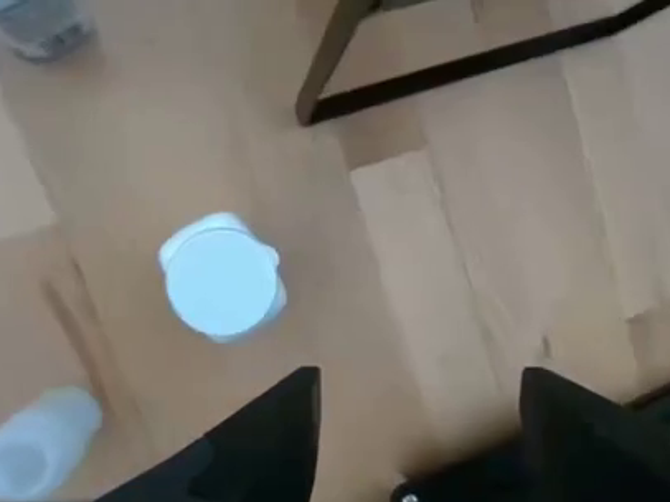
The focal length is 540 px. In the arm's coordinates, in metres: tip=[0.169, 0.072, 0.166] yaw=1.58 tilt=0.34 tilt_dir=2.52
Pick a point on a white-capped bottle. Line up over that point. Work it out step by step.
White-capped bottle: at (221, 276)
Going straight down, the gripper lands at: (333, 301)
Gap right in the image ≈ -0.049 m
Gap up in the image ≈ 0.018 m
Image right, in the arm's axes = (cos(yaw), sin(yaw)) = (cos(1.58), sin(1.58)) = (-0.009, 1.000)
Image up, in the arm's axes = (-sin(yaw), cos(yaw)) = (-1.000, -0.009)
Move = gap right × image right + gap up × image up = -0.049 × (-0.009, 1.000) + 0.018 × (-1.000, -0.009) = (-0.018, -0.049) m
New position = tip + move = (0.169, 0.072) + (-0.018, -0.049) = (0.151, 0.023) m
Length of the move = √((-0.018)² + (-0.049)²) = 0.052 m
Lined up to begin with (within 0.02 m)? 0.052 ≥ 0.02, so no
